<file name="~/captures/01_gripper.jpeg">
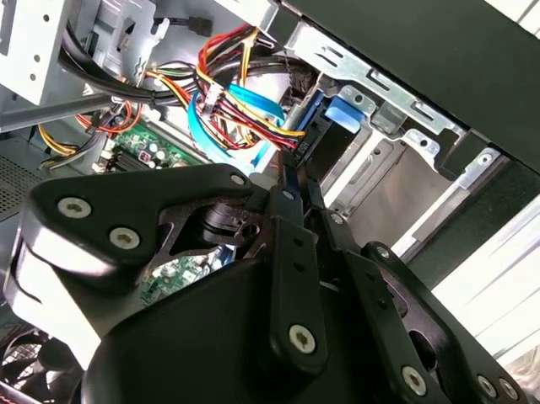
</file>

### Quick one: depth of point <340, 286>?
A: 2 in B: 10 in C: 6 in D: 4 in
D

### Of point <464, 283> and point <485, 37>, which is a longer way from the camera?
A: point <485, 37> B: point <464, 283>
B

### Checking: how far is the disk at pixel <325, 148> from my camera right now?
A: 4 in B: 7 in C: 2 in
B

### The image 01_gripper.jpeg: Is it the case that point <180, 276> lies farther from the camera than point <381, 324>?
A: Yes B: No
A

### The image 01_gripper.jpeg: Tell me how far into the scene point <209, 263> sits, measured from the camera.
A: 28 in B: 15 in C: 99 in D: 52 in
B

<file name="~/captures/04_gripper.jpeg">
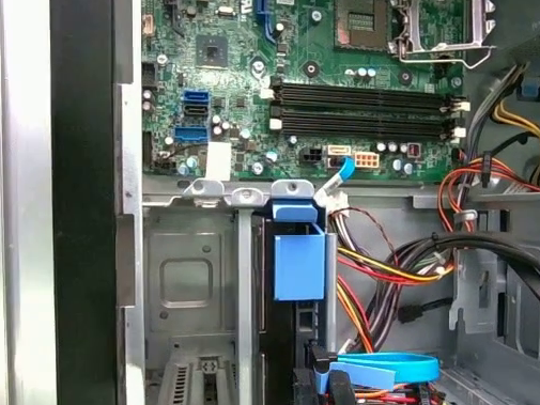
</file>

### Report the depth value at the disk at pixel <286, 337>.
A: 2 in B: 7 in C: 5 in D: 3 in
B

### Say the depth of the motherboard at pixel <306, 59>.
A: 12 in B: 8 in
A

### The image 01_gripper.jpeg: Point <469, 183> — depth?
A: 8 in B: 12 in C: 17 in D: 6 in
D

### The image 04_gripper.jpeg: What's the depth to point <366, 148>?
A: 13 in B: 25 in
A

